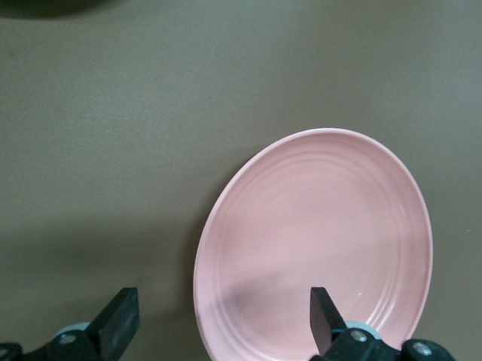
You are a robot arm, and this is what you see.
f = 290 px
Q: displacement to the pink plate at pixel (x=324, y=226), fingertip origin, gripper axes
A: Right 7.3 cm, up 2.4 cm and forward 6.5 cm.
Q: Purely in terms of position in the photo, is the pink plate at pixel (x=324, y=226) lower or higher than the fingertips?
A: Higher.
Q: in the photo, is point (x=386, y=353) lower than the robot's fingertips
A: Yes.
